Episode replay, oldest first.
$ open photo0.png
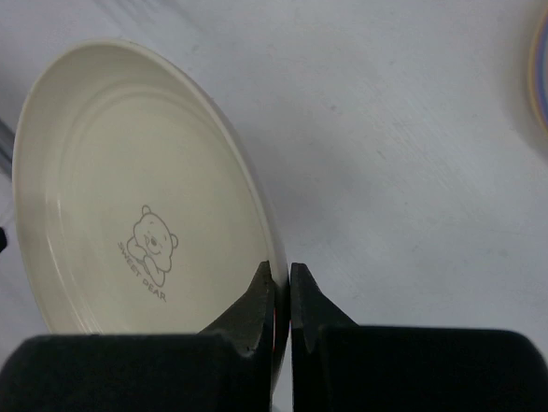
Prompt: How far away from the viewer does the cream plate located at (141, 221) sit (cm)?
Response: 19.7

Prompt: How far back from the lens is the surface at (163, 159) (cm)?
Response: 17.7

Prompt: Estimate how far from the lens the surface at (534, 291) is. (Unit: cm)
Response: 34.1

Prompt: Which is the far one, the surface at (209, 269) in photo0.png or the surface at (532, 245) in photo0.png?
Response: surface at (532, 245) in photo0.png

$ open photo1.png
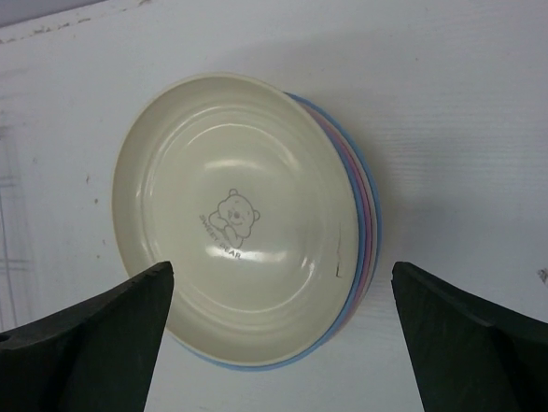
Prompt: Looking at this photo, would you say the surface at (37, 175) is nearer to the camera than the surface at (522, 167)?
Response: no

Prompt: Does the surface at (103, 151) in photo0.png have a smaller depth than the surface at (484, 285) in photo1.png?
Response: yes

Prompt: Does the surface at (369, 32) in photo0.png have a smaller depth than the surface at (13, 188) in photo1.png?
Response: yes

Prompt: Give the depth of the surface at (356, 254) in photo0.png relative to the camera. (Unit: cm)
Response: 36.6

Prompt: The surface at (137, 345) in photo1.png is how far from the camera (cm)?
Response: 11.2

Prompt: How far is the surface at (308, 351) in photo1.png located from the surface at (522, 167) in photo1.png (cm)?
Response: 19.4

